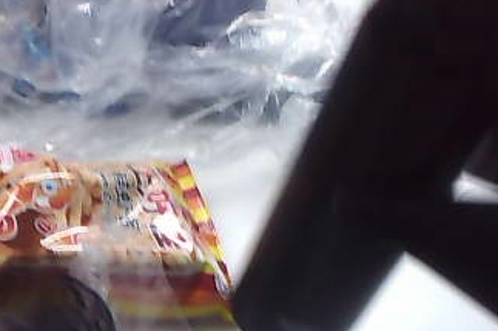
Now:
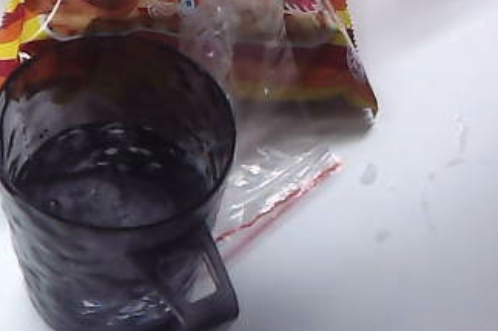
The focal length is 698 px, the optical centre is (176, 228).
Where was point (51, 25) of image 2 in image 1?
out of view
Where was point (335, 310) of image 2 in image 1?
out of view
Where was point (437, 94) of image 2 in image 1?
hidden
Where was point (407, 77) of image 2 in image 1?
hidden
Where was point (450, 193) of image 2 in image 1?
out of view
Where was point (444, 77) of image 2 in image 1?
hidden
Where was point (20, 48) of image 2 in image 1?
out of view
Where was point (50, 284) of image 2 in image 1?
out of view
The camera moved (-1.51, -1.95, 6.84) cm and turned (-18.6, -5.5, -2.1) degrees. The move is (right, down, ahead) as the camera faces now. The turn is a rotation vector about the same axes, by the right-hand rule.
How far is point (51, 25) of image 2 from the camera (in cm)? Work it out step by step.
Match in image 1: out of view, so can't triangulate
Depth by eye ~ 27.8 cm
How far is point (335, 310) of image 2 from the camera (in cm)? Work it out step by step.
Match in image 1: out of view, so can't triangulate
Depth by eye ~ 29.5 cm
